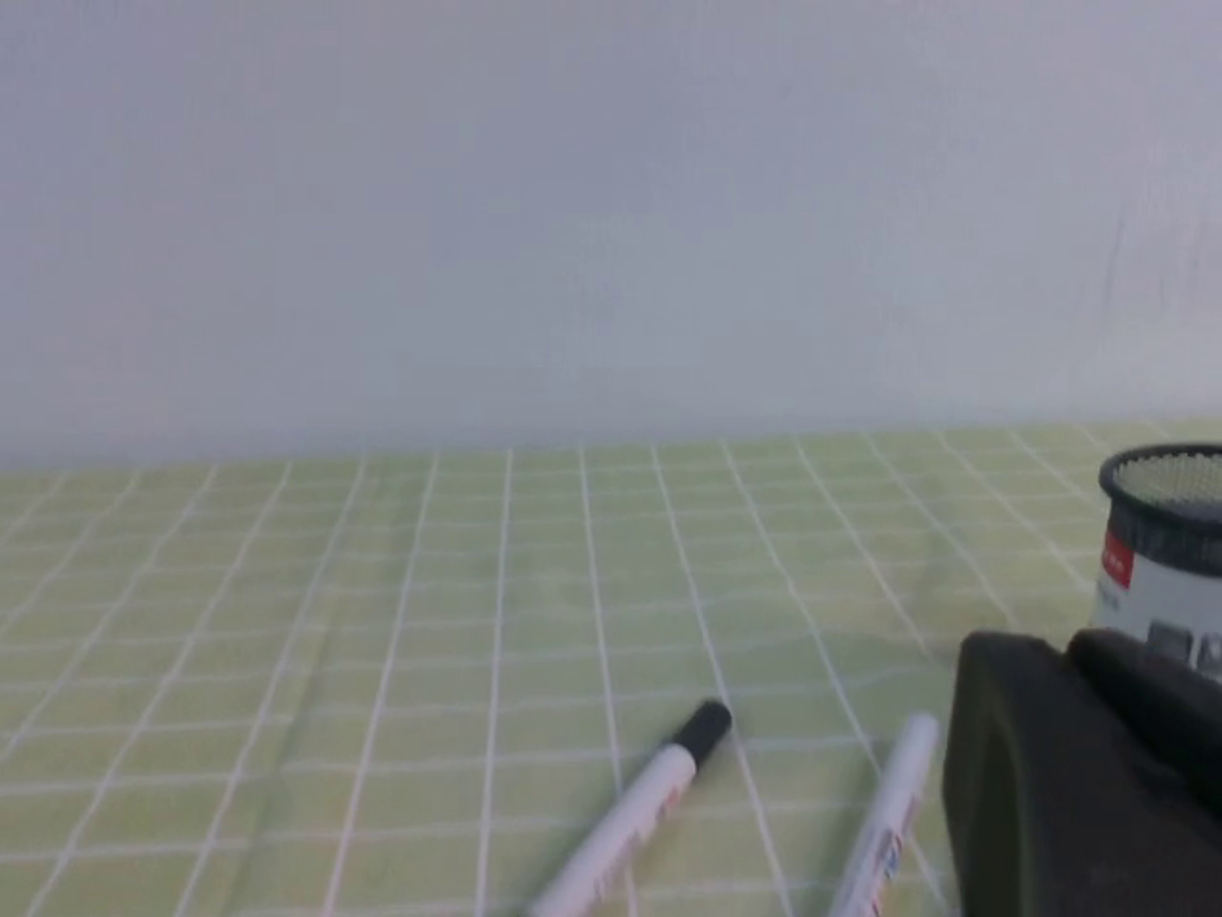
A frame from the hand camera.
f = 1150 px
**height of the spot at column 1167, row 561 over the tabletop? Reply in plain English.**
Relative to the tabletop, the height of the spot at column 1167, row 561 is 7.7 centimetres.

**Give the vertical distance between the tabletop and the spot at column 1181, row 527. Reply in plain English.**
The spot at column 1181, row 527 is 9.2 centimetres above the tabletop.

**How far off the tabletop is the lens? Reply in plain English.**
The lens's height over the tabletop is 25.5 centimetres.

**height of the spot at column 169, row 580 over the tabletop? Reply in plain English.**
Measured up from the tabletop, the spot at column 169, row 580 is at 0.0 centimetres.

